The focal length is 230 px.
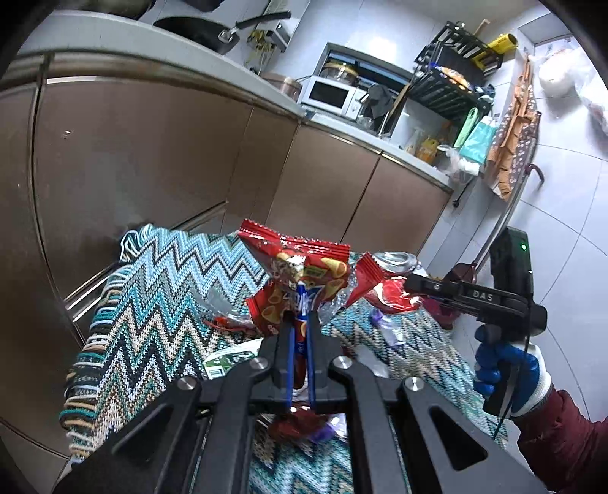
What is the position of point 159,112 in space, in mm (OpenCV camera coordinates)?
(-222, -225, 263)

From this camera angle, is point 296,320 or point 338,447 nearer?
point 296,320

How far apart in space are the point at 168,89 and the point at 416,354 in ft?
1.96

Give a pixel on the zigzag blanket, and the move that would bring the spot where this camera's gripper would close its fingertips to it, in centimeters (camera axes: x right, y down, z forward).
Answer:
(159, 288), offset (-18.9, 0.9, 14.0)

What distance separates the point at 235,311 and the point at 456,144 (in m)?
1.24

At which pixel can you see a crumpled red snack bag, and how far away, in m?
(304, 262), 0.112 m

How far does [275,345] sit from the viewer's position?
0.09m

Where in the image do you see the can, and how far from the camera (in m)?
(391, 296), 0.253 m

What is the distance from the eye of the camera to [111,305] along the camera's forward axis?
210 millimetres

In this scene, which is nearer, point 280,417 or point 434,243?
point 280,417

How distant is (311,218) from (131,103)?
1136mm

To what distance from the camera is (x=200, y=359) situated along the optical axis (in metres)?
0.22

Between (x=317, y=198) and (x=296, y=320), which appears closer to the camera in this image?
(x=296, y=320)

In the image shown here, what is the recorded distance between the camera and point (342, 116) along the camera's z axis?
56.73 inches

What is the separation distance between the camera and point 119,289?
0.766ft

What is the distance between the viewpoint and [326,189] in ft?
3.96

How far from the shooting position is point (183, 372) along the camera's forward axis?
0.20m

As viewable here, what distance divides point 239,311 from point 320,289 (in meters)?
0.21

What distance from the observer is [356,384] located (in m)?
0.06

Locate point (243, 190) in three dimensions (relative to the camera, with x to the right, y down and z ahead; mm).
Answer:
(-208, -237, 804)
